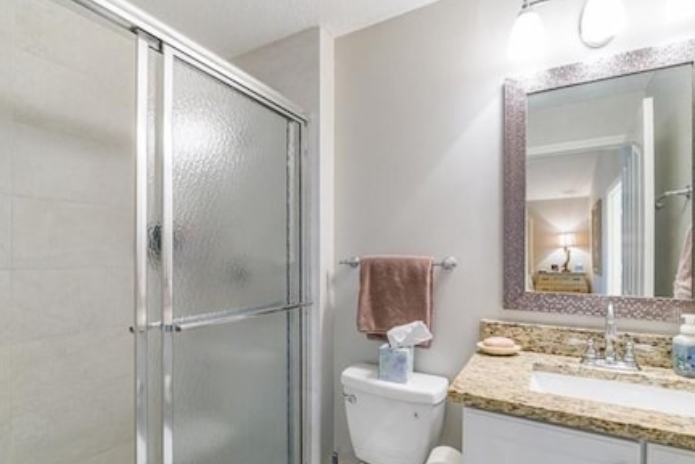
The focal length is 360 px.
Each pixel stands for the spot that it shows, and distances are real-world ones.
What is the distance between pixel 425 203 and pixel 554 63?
69 cm

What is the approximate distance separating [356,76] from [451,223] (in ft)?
2.79

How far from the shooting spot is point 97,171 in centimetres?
166

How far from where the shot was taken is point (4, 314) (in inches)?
51.6

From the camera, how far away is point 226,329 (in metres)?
1.29

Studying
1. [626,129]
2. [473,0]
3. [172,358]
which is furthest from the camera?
[473,0]

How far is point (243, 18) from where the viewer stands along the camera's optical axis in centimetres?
171

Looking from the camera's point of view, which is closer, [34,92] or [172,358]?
[172,358]

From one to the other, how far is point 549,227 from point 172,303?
1.33 m

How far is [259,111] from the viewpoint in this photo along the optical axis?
4.91 feet

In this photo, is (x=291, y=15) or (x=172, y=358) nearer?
(x=172, y=358)

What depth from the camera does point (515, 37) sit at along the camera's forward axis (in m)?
1.40

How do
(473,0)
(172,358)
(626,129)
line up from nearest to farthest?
(172,358), (626,129), (473,0)

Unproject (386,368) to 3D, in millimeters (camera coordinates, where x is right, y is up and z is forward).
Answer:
(153, -540, 1415)

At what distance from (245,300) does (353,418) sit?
0.64 meters

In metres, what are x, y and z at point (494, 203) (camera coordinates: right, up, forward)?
(0.58, 0.11, 1.47)

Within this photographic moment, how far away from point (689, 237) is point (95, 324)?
7.59 feet

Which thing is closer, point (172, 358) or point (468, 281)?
point (172, 358)

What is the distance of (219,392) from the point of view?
4.11 ft

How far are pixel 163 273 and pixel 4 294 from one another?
0.82 meters

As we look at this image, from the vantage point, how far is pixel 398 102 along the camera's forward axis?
5.53 ft

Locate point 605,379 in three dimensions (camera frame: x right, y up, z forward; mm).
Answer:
(797, -459, 1127)

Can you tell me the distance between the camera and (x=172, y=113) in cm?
109
